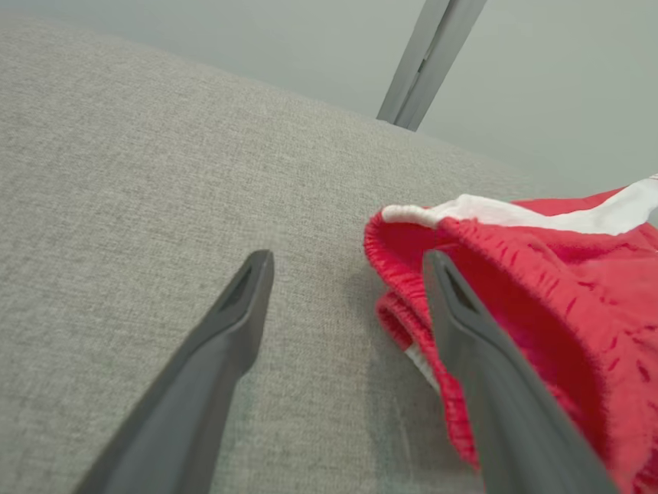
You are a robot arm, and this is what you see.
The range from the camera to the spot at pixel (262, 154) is 205mm.
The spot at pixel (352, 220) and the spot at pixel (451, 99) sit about 486mm from each other.
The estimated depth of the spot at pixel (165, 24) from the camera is 506mm.
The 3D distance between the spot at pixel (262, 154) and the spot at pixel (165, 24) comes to 439mm.
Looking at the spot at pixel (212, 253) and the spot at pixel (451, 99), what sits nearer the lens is the spot at pixel (212, 253).
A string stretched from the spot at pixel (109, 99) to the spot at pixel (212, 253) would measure 122mm.
